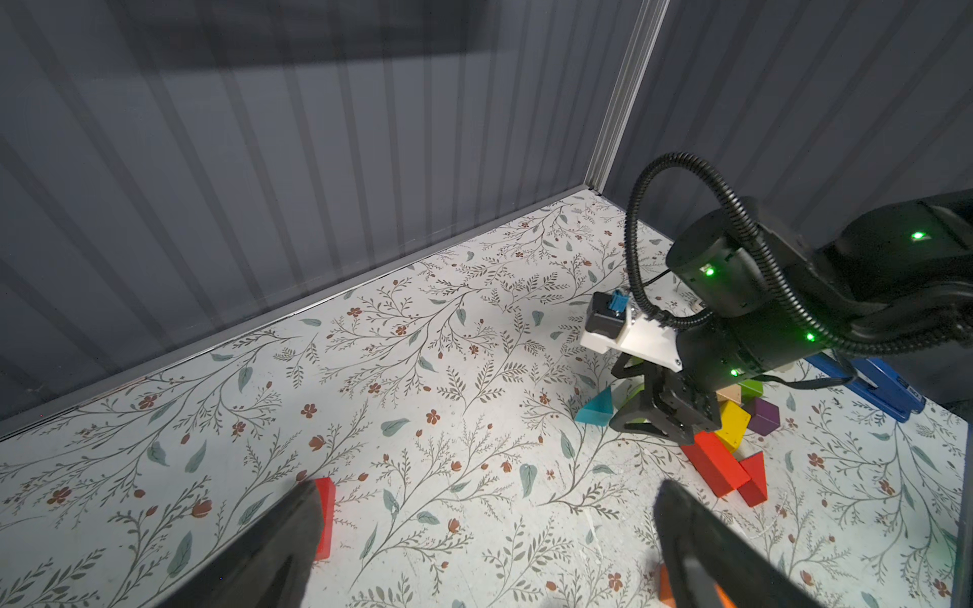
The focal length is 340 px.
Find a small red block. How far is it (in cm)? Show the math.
Position in the image: (724, 476)
Opposite edges: (700, 474), (730, 452)
Span in the image = sqrt((730 - 700)**2 + (474 - 452)**2) = 37 px
Physical span ~ 4.0 cm
Distance from the camera = focal length * physical span / span in the image = 340 * 4.0 / 37 = 36.8 cm
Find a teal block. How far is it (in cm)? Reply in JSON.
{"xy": [596, 412], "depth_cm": 40.6}
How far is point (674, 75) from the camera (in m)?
0.661
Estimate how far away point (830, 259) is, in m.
0.246
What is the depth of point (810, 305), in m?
0.236
